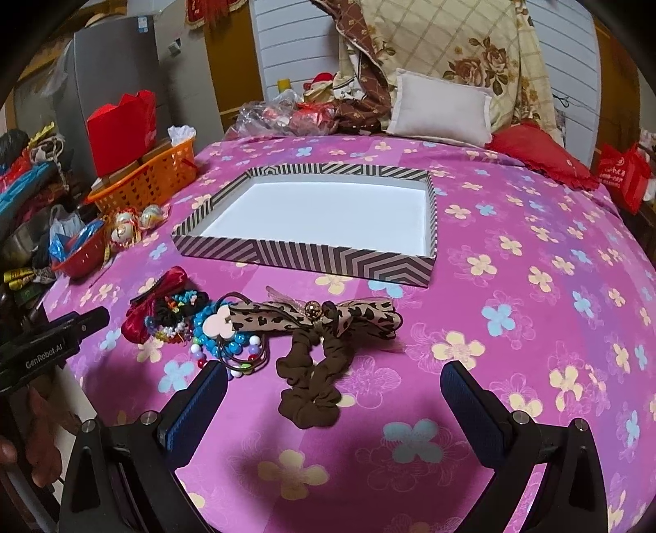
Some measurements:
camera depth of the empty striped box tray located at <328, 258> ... 238 mm
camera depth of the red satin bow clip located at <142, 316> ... 220 mm
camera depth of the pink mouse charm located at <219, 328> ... 204 mm
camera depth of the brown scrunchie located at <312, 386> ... 163 mm
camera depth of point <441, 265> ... 253 mm
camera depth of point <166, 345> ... 212 mm
